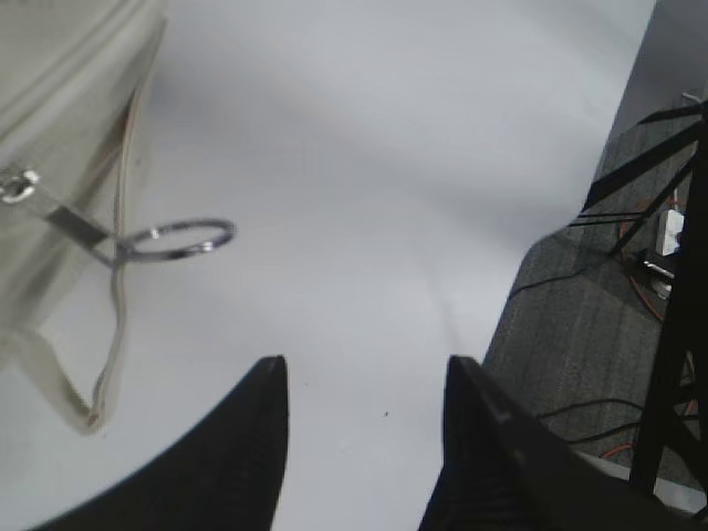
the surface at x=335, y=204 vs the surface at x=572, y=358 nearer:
The surface at x=335, y=204.
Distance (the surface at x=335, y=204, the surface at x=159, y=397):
12.1 centimetres.
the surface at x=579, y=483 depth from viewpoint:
7.2 centimetres.
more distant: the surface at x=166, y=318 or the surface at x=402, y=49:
The surface at x=402, y=49.
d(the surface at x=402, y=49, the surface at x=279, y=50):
7.6 centimetres.
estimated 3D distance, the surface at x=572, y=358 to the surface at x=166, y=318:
122.9 centimetres.
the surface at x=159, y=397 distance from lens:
22.2 centimetres.
